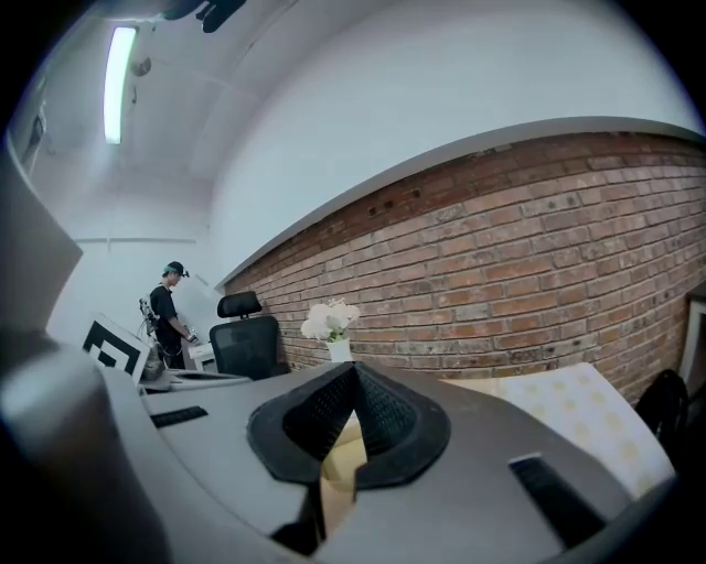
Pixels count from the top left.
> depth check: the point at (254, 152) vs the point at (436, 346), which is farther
the point at (254, 152)
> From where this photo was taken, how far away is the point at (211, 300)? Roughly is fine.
192 cm
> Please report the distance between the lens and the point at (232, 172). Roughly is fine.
144 cm
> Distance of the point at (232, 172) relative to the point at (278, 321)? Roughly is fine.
174 cm
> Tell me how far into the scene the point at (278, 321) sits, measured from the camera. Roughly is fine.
119 cm
